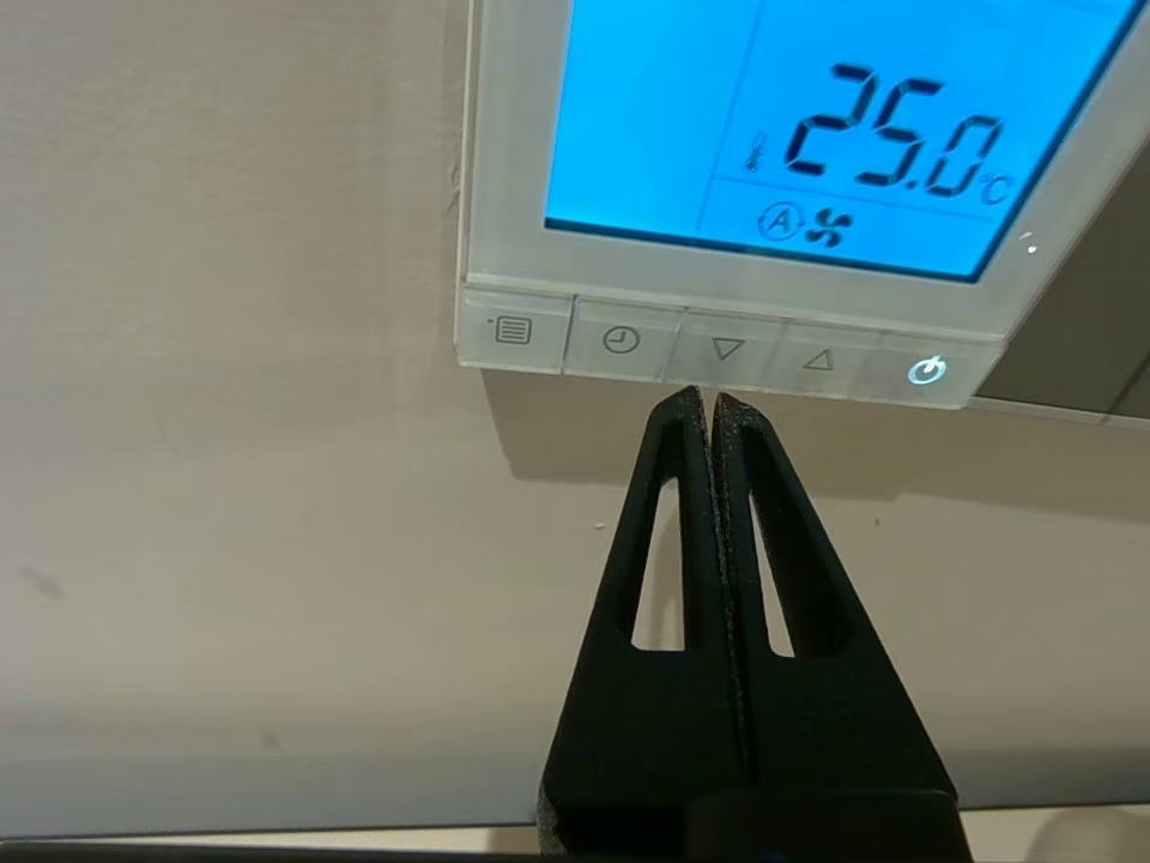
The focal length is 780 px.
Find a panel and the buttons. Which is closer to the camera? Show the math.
Panel: at (504, 180), depth ≈ 10.0 cm
Buttons: at (727, 350), depth ≈ 12.3 cm
Compare the depths: 10.0 < 12.3
Answer: panel
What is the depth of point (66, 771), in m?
0.241
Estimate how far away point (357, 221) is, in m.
0.120
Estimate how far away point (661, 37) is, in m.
0.090
